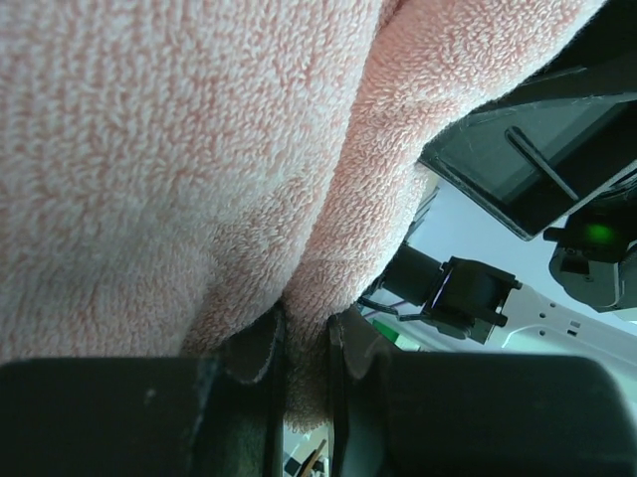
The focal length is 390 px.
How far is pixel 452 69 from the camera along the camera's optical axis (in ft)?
0.307

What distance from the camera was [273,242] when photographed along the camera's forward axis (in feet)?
0.358

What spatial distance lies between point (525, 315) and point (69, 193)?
439 millimetres

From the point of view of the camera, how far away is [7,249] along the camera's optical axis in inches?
2.76

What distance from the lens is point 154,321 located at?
0.347 ft

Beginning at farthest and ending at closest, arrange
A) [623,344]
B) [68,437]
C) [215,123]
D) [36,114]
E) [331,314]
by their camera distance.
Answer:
[623,344] → [331,314] → [215,123] → [36,114] → [68,437]

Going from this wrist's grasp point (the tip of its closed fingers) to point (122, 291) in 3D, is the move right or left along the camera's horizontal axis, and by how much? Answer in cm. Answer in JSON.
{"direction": "left", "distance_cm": 4.6}

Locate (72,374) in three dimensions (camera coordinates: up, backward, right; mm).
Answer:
(-11, -33, -21)

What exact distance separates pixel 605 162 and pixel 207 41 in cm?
14.2

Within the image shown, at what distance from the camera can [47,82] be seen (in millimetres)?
62

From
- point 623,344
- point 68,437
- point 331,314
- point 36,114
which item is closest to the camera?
point 68,437

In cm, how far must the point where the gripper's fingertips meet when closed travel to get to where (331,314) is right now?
4.2

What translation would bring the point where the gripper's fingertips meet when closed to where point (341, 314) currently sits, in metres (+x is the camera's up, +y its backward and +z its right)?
(-0.002, 0.043, 0.009)

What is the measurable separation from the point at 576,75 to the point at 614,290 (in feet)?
0.618

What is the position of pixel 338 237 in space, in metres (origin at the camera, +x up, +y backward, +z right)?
(0.001, -0.117, 0.006)

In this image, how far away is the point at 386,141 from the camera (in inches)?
4.36

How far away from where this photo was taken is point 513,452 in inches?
1.16

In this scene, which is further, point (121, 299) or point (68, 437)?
point (121, 299)

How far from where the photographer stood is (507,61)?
0.090m

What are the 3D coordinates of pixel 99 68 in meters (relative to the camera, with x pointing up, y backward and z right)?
(0.030, -0.066, -0.038)

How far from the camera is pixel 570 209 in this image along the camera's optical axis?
0.148m

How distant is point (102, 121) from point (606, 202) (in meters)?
0.271

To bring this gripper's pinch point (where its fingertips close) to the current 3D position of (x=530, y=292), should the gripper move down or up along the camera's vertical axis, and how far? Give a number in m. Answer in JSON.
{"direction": "down", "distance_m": 0.039}

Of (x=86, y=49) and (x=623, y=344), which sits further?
(x=623, y=344)

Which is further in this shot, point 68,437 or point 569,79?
point 569,79

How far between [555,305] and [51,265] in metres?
0.460
